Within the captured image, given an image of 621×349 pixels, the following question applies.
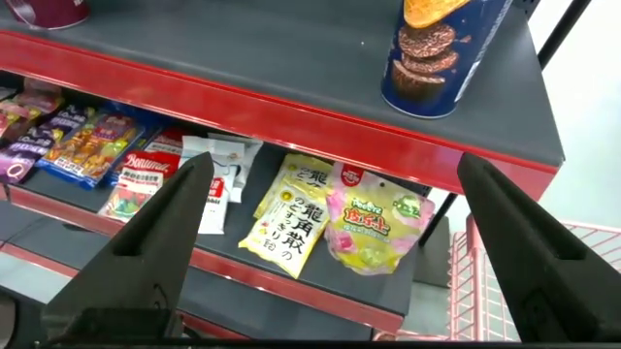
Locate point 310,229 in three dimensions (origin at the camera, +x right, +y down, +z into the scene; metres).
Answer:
(0.003, 0.115, 0.651)

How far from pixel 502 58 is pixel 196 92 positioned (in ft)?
1.021

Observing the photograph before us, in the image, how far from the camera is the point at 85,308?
0.061 meters

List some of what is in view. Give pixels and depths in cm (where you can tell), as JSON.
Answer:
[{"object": "pink wire cart", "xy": [485, 290]}, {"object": "blue chip can", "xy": [441, 48], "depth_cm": 21.5}]

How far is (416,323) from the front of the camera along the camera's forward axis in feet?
3.366

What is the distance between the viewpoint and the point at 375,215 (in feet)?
1.731

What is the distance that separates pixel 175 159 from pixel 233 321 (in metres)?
0.512

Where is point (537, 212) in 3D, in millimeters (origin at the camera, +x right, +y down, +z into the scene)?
(63, 11, 87)

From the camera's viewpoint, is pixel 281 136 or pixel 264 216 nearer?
pixel 281 136

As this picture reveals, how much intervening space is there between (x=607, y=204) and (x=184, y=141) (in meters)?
1.626

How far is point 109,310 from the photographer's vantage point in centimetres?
6.1

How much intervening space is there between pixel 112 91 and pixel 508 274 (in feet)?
1.138

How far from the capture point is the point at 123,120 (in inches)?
31.34

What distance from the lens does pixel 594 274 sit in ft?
0.231

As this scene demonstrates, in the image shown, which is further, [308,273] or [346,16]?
[308,273]

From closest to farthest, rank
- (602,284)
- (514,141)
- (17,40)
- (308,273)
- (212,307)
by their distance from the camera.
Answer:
1. (602,284)
2. (514,141)
3. (17,40)
4. (308,273)
5. (212,307)

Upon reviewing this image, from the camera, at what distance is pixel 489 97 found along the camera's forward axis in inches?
11.33

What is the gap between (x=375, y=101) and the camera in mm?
268
